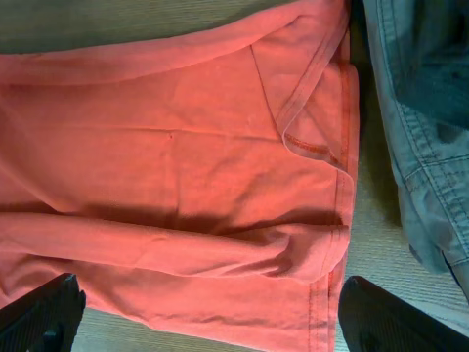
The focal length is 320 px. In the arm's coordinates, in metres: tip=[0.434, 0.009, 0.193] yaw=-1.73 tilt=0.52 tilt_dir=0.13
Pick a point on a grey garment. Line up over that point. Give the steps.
Grey garment: pixel (459, 167)
Spot straight below the gripper: (245, 227)
Error right in the image ≈ 0.138 m
Error up in the image ≈ 0.047 m
Image right, in the arm's axes = (cos(yaw), sin(yaw)) = (cos(-1.73), sin(-1.73)) = (-0.159, -0.987)
Image up, in the arm's axes = (-sin(yaw), cos(yaw)) = (0.987, -0.159)
Move = error right × image right + error up × image up = 0.138 × (-0.159, -0.987) + 0.047 × (0.987, -0.159) = (0.024, -0.144) m
Target = tip + move = (0.434, 0.009) + (0.024, -0.144) = (0.458, -0.135) m
Length of the move = √(0.024² + (-0.144)²) = 0.146 m
Lined up before the move (within 0.02 m)? 0.146 ≥ 0.02, so no
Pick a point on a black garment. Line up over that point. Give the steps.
Black garment: pixel (461, 84)
Spot straight below the gripper: (245, 227)
Error right in the image ≈ 0.135 m
Error up in the image ≈ 0.097 m
Image right, in the arm's axes = (cos(yaw), sin(yaw)) = (cos(-1.73), sin(-1.73)) = (-0.159, -0.987)
Image up, in the arm's axes = (-sin(yaw), cos(yaw)) = (0.987, -0.159)
Move = error right × image right + error up × image up = 0.135 × (-0.159, -0.987) + 0.097 × (0.987, -0.159) = (0.074, -0.149) m
Target = tip + move = (0.434, 0.009) + (0.074, -0.149) = (0.508, -0.140) m
Length of the move = √(0.074² + (-0.149)²) = 0.166 m
Lined up before the move (within 0.02 m)? 0.166 ≥ 0.02, so no
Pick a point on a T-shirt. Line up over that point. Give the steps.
T-shirt: pixel (138, 165)
Spot straight below the gripper: (245, 227)
Error right in the image ≈ -0.105 m
Error up in the image ≈ 0.057 m
Image right, in the arm's axes = (cos(yaw), sin(yaw)) = (cos(-1.73), sin(-1.73)) = (-0.159, -0.987)
Image up, in the arm's axes = (-sin(yaw), cos(yaw)) = (0.987, -0.159)
Move = error right × image right + error up × image up = -0.105 × (-0.159, -0.987) + 0.057 × (0.987, -0.159) = (0.073, 0.095) m
Target = tip + move = (0.434, 0.009) + (0.073, 0.095) = (0.507, 0.104) m
Length of the move = √(0.073² + 0.095²) = 0.120 m
Lined up before the move (within 0.02 m)? 0.120 ≥ 0.02, so no
